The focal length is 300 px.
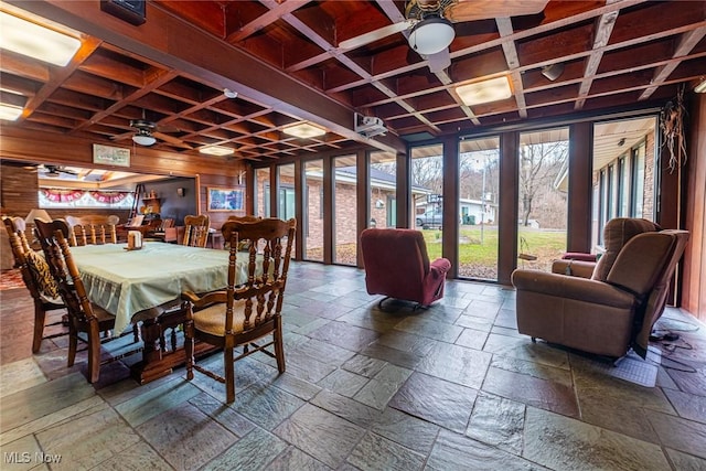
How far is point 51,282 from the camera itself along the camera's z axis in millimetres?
2373

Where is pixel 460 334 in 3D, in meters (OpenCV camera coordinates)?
(1.06, 0.98, 2.92)

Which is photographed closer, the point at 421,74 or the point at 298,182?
the point at 421,74

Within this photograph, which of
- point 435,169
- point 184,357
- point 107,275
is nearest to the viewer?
point 107,275

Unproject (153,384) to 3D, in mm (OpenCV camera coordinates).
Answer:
(-1407, 1052, 2100)

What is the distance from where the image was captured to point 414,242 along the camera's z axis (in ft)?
10.6

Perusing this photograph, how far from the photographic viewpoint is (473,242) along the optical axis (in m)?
5.61

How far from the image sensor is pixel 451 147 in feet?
17.4

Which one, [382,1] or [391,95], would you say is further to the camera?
[391,95]

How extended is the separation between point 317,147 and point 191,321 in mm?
5185

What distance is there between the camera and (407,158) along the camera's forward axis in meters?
5.89

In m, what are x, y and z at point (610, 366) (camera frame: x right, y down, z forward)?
(2.01, 1.03, 2.32)

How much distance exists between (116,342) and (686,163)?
21.6 ft

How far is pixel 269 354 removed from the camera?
2.20 meters

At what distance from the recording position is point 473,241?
561cm

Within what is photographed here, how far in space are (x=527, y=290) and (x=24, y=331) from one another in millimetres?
4930

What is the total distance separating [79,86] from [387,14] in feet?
11.9

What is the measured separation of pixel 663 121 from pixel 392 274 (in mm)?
4007

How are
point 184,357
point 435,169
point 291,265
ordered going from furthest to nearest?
point 291,265, point 435,169, point 184,357

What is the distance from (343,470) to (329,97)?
3.59 metres

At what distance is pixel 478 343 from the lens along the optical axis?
273 centimetres

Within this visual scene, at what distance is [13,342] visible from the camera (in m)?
2.75

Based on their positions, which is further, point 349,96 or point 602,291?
point 349,96
